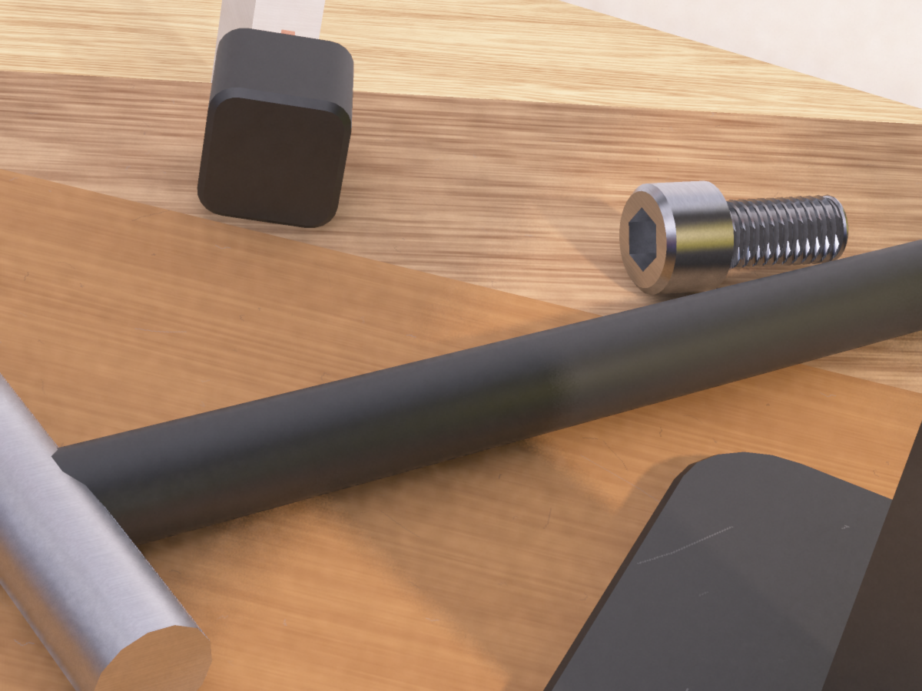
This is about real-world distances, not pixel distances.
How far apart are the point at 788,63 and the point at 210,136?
230.0cm

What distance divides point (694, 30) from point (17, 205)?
2.310m

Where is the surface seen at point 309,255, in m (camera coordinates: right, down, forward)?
(-0.041, -0.025, 0.604)

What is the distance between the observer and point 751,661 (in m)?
0.481

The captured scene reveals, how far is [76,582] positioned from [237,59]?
0.679 ft

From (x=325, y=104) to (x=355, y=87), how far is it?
1991 millimetres

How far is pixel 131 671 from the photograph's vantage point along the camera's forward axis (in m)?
0.433

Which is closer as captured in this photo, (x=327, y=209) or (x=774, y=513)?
(x=774, y=513)

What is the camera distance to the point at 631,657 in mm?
475

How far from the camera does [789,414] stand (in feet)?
1.912

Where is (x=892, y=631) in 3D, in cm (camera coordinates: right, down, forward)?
(7.7, 5.1, 39.4)

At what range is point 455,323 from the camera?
0.589 meters

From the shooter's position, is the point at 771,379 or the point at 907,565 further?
the point at 771,379

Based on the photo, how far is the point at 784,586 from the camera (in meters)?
0.506

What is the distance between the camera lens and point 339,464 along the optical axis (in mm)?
503

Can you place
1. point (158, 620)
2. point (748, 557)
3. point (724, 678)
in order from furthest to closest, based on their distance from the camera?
point (748, 557)
point (724, 678)
point (158, 620)

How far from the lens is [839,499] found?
0.538 metres
